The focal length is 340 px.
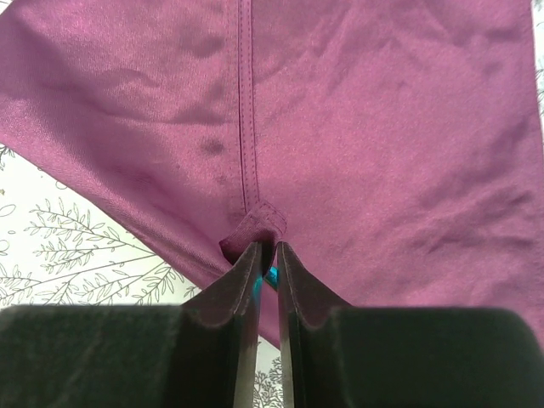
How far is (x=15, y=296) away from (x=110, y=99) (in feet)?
0.388

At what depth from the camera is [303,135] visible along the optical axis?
0.190 meters

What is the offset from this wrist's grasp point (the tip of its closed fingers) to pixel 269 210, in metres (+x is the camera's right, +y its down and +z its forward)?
(0.000, -0.018, 0.036)

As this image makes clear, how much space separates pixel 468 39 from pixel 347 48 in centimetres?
7.6

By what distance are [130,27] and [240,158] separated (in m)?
0.092

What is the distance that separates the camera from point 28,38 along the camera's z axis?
17.2 cm

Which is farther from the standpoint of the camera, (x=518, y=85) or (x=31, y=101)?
(x=518, y=85)

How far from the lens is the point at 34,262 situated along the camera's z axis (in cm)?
17.9

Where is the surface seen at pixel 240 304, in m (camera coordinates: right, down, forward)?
(-0.008, 0.024, 0.083)

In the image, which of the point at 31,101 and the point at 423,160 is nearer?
the point at 31,101

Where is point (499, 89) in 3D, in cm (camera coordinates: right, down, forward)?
(14.0, -7.3, 20.3)

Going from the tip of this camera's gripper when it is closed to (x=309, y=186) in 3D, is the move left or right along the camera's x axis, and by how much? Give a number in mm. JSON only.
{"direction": "right", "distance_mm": 23}

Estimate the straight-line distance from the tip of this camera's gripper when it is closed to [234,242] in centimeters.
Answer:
2.8

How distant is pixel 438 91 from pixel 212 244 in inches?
6.34

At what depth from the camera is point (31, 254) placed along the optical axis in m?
0.179

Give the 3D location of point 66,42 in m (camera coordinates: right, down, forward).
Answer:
(-0.108, -0.087, 0.174)

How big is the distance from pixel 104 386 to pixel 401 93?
0.207 metres

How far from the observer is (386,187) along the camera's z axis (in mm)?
197

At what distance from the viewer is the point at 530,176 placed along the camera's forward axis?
20.7 cm

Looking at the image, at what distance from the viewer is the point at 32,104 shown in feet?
0.561

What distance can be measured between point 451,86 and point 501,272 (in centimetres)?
11.9

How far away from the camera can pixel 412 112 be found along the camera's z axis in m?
0.197

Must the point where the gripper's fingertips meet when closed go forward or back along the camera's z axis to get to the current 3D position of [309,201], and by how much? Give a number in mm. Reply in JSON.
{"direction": "forward", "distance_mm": 43}

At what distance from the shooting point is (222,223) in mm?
187
